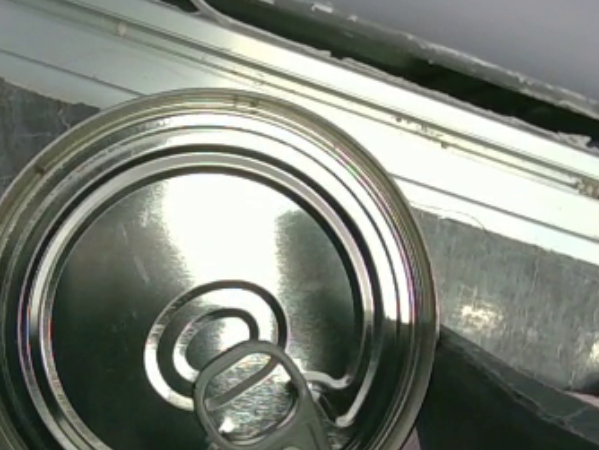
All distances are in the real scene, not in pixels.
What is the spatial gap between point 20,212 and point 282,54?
189 millimetres

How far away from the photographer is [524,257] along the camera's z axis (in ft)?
0.864

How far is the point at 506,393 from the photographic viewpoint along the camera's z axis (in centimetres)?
9.9

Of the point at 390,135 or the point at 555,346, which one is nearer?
the point at 555,346

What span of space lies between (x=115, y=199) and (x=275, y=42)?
7.20 inches

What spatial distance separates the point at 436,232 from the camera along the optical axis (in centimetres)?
25.4

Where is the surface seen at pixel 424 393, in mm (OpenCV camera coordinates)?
(18, 25, 106)

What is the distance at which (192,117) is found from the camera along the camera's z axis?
0.401 feet

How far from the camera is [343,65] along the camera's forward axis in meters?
0.295

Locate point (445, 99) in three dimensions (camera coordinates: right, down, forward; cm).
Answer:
(6.0, -5.2, 30.7)

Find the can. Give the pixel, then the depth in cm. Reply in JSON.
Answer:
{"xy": [199, 323], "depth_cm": 12.2}

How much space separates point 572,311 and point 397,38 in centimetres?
12.8

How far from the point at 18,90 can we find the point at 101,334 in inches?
4.98

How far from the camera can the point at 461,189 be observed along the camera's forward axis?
31.0 centimetres

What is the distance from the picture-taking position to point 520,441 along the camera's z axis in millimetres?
88

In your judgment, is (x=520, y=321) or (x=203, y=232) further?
(x=520, y=321)

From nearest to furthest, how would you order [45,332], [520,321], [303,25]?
[45,332]
[520,321]
[303,25]

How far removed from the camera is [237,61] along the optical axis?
28.2 centimetres
